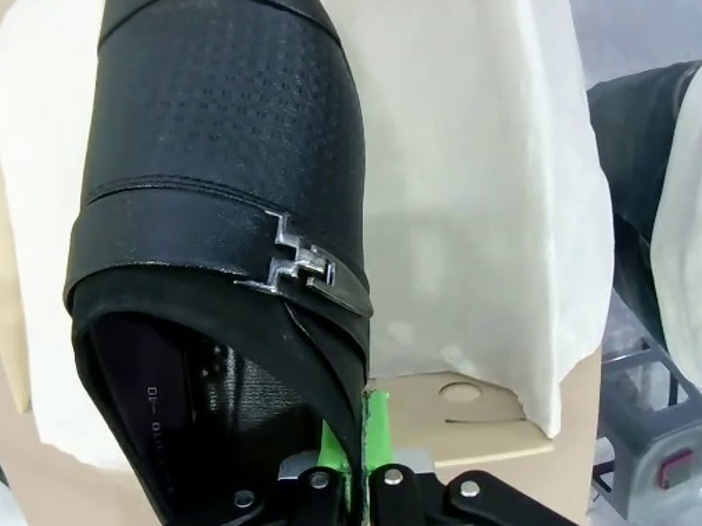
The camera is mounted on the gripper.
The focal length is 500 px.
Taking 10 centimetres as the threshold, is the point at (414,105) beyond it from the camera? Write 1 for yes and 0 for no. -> 1
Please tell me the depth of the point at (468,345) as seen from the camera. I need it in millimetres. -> roughly 343 millimetres
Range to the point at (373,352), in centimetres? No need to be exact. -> roughly 35 centimetres
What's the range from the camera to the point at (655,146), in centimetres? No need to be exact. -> roughly 40 centimetres
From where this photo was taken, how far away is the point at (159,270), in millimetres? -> roughly 107 millimetres
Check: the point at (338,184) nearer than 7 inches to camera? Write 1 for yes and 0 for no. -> 1
